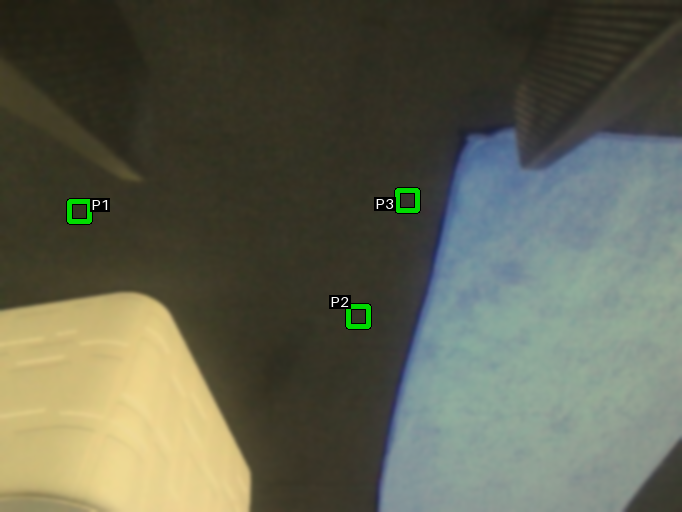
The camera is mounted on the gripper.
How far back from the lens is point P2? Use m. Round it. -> 0.40 metres
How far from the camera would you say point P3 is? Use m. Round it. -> 0.34 metres
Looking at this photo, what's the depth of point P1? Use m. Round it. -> 0.33 metres
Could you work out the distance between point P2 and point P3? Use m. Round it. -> 0.09 metres
